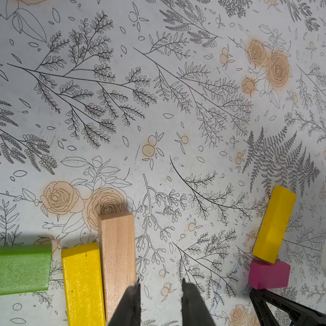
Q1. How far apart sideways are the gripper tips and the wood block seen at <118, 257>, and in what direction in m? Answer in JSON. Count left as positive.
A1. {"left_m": 0.034}

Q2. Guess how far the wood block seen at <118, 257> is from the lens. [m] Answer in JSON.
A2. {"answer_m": 0.197}

